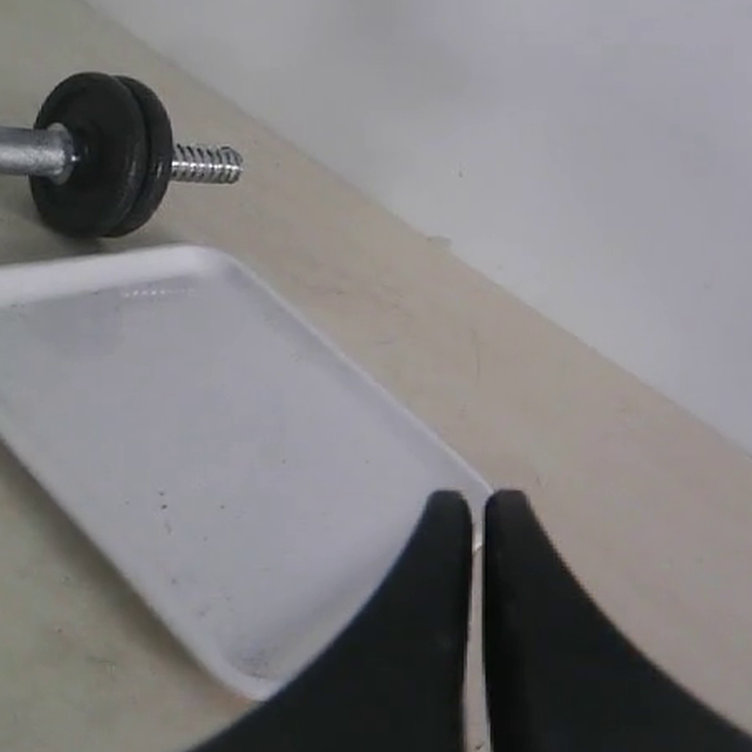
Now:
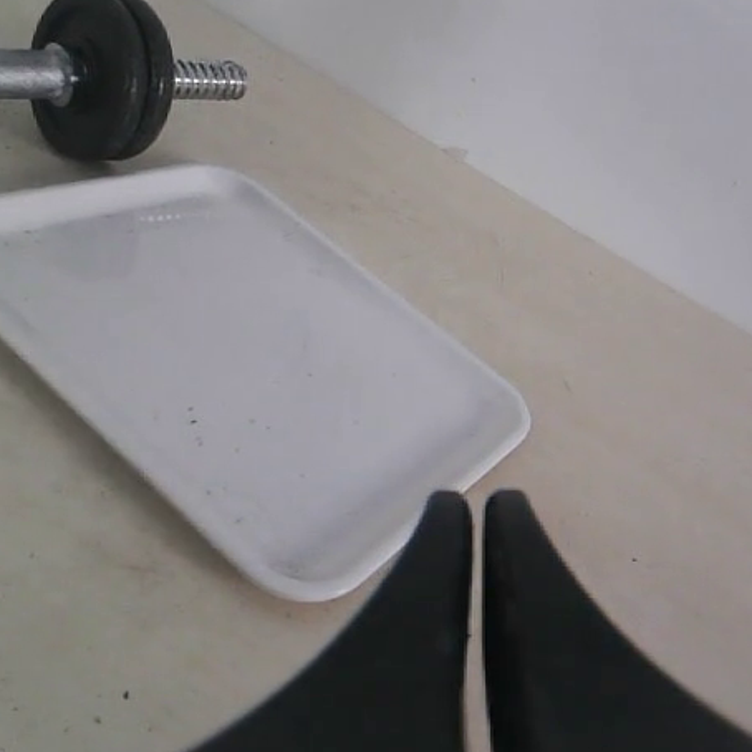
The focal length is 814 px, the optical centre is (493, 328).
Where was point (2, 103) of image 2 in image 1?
[0, 178]
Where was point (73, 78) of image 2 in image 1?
[74, 158]
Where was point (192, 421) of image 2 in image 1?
[163, 506]
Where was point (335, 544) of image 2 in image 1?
[298, 640]
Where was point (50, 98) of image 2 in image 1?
[49, 176]
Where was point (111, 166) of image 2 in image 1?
[103, 243]
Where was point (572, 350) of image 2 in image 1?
[545, 444]
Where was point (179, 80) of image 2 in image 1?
[177, 163]
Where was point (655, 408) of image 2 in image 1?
[624, 507]
